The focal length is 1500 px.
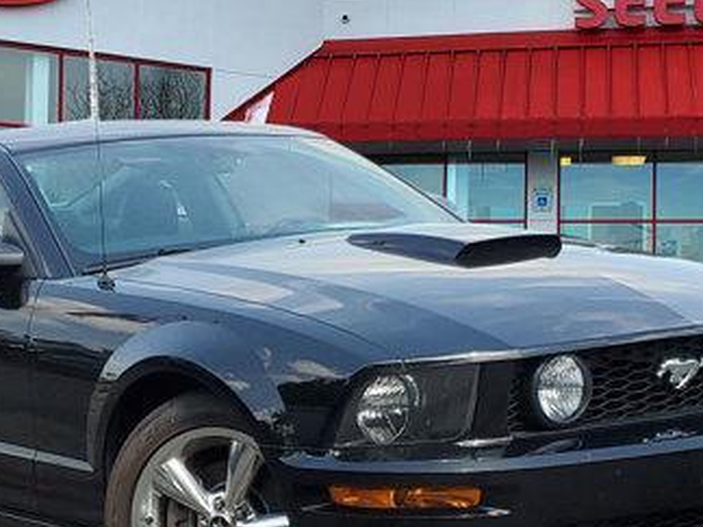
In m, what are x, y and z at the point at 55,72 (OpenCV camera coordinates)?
(-5.42, -3.50, 27.23)

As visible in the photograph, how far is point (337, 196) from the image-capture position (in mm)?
5234

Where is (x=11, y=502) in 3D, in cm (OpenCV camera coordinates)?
(-104, 73, 455)

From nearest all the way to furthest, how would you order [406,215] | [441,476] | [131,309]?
[441,476], [131,309], [406,215]

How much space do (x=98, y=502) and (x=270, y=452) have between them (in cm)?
76

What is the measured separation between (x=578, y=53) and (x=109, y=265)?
23.5 metres

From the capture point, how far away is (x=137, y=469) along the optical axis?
4039mm

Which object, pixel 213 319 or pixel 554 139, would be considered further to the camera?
pixel 554 139

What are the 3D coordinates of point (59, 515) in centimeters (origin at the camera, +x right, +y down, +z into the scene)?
(-86, 74, 439)

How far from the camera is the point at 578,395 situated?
369 centimetres

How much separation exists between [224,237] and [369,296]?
1007 millimetres

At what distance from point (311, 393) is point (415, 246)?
0.86 meters

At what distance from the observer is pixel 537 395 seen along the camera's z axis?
3.64 metres

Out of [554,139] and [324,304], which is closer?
[324,304]

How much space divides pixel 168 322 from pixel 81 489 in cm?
61

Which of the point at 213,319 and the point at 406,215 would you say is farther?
the point at 406,215

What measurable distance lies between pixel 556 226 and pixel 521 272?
23.1m

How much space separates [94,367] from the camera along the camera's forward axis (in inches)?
166

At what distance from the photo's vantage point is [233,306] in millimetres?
3966

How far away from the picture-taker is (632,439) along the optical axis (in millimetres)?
3722

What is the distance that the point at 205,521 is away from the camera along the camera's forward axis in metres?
3.96

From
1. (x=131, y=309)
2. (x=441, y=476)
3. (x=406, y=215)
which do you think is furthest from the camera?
(x=406, y=215)

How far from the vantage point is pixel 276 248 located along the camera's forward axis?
178 inches
